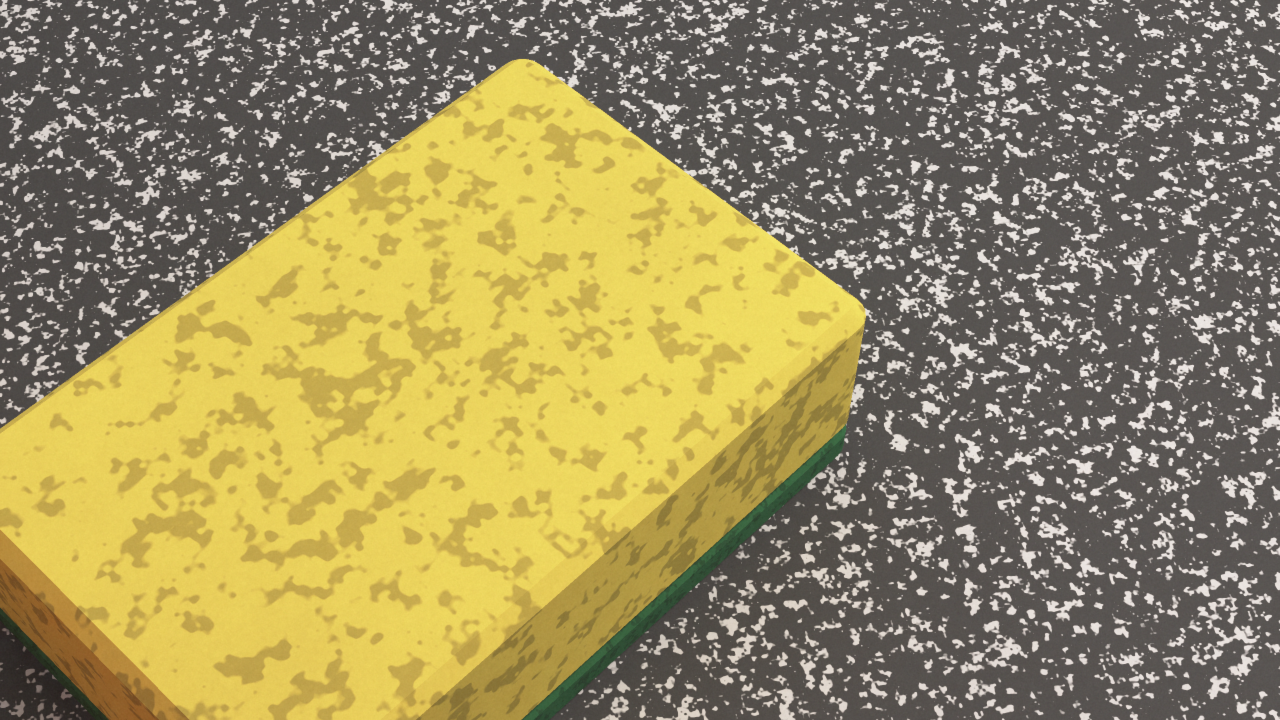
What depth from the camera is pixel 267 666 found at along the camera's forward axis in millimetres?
239

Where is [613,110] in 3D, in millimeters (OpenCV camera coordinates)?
(-4, -39, 333)

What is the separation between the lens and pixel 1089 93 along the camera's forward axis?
337 mm

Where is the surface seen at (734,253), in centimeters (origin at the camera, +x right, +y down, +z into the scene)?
(1.2, -1.4, 27.5)

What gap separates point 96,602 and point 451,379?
5.0cm

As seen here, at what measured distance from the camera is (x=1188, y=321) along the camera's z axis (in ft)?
1.020

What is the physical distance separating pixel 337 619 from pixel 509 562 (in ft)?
0.068

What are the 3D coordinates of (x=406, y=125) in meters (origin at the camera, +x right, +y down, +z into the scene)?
(-0.036, -0.037, 0.330)

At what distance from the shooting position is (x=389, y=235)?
0.275 meters

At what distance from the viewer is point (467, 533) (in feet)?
0.819

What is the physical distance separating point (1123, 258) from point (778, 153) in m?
0.055

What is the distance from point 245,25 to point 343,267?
86 millimetres

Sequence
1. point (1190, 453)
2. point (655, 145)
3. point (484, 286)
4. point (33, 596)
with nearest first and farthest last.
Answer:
point (33, 596), point (484, 286), point (1190, 453), point (655, 145)

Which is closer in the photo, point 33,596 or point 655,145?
point 33,596

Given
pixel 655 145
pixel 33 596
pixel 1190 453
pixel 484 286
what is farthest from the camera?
pixel 655 145

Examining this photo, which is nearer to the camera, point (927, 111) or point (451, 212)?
point (451, 212)

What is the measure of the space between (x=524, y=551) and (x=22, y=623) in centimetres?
6.7

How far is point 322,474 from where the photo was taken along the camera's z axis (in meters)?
0.254

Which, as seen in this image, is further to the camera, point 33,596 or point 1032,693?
point 1032,693

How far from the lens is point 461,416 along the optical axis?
25.9 cm

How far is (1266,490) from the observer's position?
0.965 feet

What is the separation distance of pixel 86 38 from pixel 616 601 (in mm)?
141

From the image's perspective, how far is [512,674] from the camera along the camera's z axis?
0.826 ft
